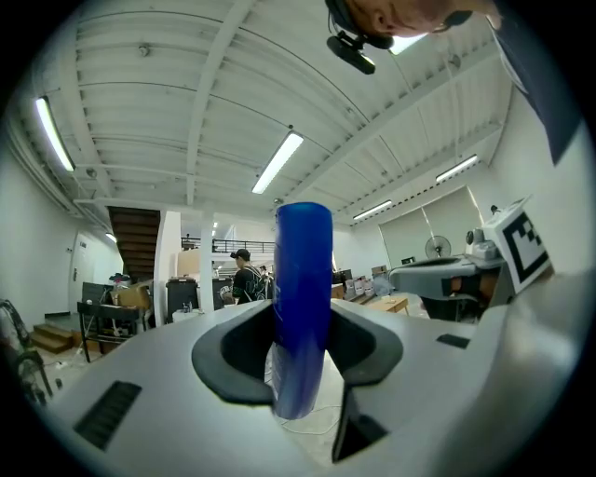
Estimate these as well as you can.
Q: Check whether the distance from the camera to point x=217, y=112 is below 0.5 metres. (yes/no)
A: no
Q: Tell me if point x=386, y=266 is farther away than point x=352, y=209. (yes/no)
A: yes
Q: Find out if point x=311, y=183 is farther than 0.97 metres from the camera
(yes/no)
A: yes
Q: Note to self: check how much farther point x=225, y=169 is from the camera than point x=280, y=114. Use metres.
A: 0.65 metres
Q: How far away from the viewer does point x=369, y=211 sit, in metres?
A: 3.63 metres
